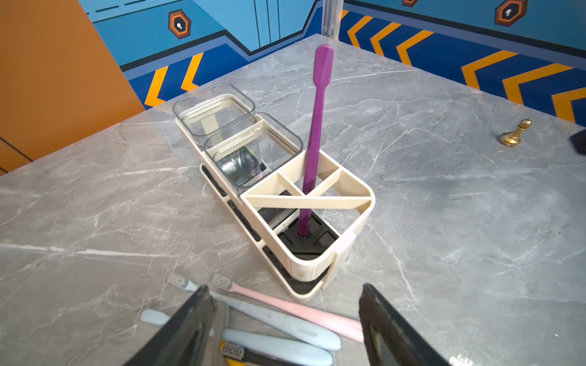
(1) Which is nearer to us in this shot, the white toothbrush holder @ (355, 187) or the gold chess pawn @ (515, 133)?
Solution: The nearer one is the white toothbrush holder.
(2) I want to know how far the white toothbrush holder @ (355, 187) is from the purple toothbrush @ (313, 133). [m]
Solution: It's about 0.052 metres.
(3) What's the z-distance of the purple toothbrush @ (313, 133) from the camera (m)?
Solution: The camera is 0.167 metres from the purple toothbrush @ (313, 133).
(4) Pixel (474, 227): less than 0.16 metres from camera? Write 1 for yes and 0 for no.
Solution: 0
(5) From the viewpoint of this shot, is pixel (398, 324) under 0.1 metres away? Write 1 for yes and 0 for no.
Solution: 1
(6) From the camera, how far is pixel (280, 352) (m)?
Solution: It's about 0.184 metres away.
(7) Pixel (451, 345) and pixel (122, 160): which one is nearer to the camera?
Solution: The closer one is pixel (451, 345).
